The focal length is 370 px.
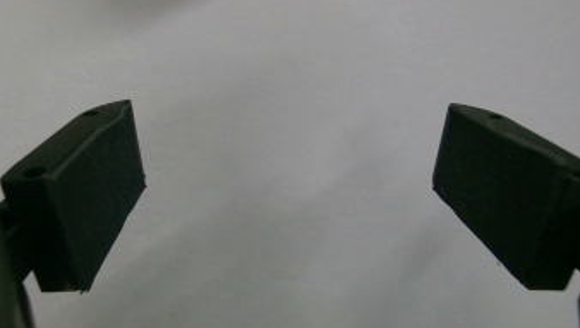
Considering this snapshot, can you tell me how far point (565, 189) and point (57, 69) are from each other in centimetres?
18.0

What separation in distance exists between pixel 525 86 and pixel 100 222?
179mm

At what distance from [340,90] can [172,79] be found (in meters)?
0.073

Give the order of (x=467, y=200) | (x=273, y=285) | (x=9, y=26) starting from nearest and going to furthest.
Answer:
(x=467, y=200), (x=273, y=285), (x=9, y=26)

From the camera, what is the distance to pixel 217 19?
0.177 meters

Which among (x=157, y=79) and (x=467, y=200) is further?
(x=157, y=79)

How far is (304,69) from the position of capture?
0.545ft

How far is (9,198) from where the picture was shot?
0.209ft

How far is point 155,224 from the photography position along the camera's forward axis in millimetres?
127

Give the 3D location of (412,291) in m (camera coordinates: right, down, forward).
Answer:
(0.040, 0.041, 0.124)

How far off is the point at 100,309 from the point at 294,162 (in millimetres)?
82

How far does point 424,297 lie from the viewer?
123mm

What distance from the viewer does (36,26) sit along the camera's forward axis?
16.7 cm

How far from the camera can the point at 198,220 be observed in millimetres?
129

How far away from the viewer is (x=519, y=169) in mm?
77

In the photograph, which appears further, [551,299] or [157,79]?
[157,79]

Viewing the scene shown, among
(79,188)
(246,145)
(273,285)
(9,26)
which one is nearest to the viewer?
(79,188)

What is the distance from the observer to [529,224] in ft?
0.246

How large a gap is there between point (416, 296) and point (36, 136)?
150 mm

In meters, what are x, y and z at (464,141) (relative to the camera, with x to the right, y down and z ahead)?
(0.042, -0.005, 0.093)

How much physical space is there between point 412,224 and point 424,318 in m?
0.031

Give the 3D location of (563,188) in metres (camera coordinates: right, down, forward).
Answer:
(0.048, 0.004, 0.069)

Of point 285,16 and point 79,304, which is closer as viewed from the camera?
point 79,304
